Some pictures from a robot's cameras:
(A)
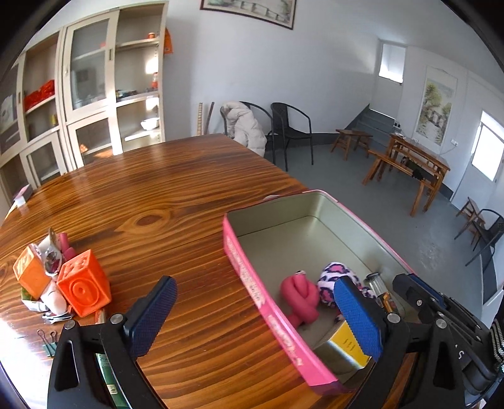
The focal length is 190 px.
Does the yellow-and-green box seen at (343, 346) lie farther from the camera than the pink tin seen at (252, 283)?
no
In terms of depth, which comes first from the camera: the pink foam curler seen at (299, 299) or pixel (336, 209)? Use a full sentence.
In the depth comparison of the pink foam curler seen at (299, 299) and pixel (336, 209), the closer one is the pink foam curler seen at (299, 299).
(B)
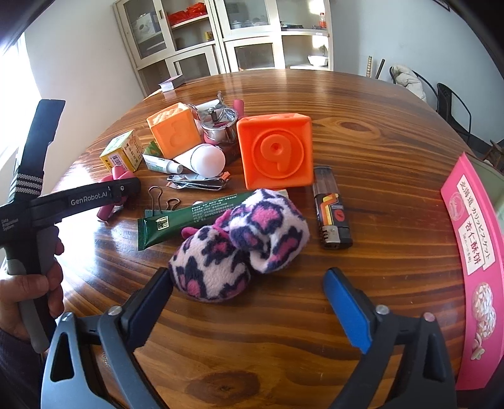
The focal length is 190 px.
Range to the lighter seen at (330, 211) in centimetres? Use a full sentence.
The z-distance from the camera to the lighter seen at (330, 211) is 13.6 cm.
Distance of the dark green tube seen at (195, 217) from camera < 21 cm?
yes
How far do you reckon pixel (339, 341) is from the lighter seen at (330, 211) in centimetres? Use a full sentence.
As the crow flies, pixel (339, 341) to the lighter seen at (330, 211) is 9.3 cm.
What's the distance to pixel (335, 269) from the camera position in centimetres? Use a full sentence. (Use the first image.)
The camera depth at pixel (335, 269) is 20.5 cm.
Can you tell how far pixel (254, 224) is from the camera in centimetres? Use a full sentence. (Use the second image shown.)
The image puts pixel (254, 224) at a depth of 9.9 cm.
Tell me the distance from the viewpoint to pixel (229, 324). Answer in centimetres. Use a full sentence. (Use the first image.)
Looking through the camera, pixel (229, 324) is about 19.1 cm away.
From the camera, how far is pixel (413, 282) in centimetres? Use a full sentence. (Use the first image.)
The camera sees pixel (413, 282) at a depth of 12.4 cm.
